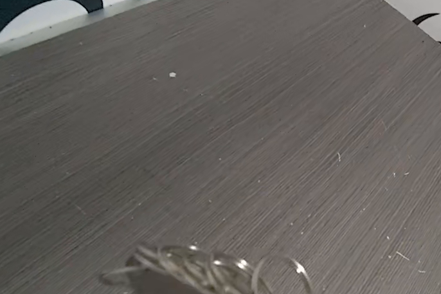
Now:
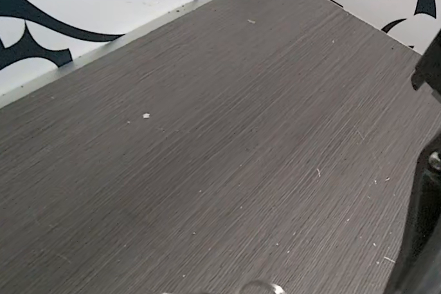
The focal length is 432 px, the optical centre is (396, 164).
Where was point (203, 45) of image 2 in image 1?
[235, 12]
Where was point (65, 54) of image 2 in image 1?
[97, 0]
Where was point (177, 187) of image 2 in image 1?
[197, 152]
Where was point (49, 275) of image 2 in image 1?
[62, 223]
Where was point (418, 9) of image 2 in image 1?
out of view
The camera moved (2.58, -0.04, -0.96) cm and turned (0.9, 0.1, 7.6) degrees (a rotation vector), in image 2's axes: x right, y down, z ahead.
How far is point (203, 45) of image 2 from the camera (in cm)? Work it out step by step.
In image 1: (235, 12)
Lens distortion: small, but non-square pixels can throw off triangulation
Estimated depth ≈ 61.6 cm
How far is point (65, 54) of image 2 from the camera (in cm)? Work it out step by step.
In image 1: (97, 0)
Lens distortion: small, but non-square pixels can throw off triangulation
Estimated depth ≈ 54.2 cm
